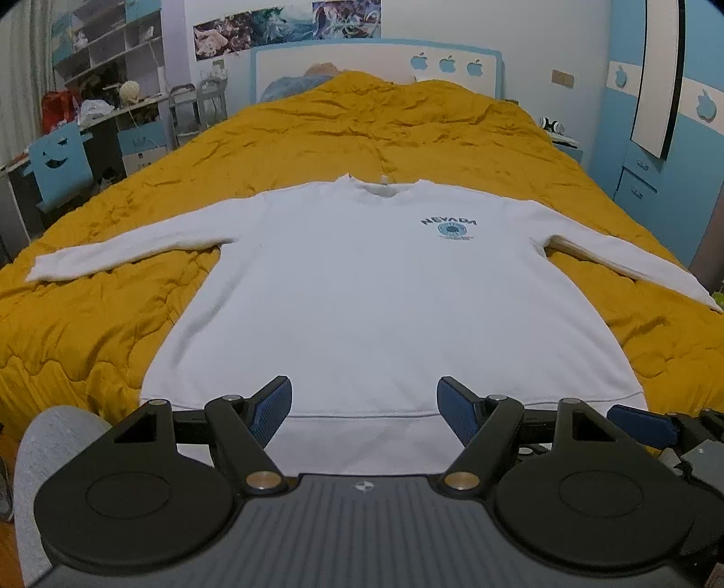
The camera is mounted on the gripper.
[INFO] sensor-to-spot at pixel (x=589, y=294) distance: 0.381 m.
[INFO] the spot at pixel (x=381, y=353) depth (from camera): 0.306 m.
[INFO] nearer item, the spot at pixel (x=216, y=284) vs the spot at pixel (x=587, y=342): The spot at pixel (x=587, y=342).
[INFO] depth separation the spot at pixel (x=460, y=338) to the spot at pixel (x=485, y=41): 1.132 m.
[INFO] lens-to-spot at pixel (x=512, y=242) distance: 0.490 m.
